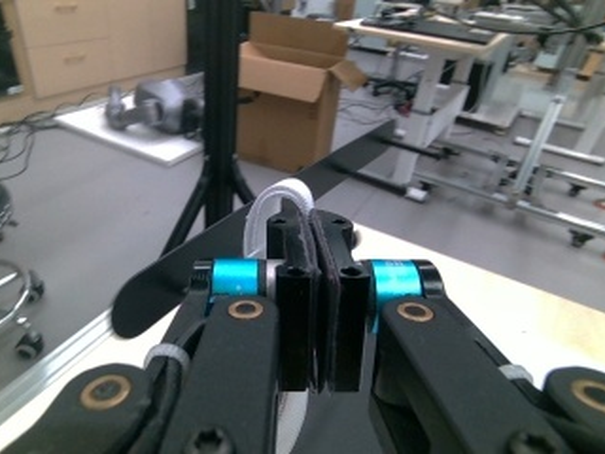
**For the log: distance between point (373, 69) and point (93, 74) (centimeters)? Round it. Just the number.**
249

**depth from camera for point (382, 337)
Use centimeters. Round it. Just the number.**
7

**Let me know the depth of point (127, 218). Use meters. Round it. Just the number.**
1.56

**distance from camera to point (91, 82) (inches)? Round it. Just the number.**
98

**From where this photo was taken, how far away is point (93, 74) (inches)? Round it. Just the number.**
98

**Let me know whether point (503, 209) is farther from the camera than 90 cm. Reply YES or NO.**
YES.

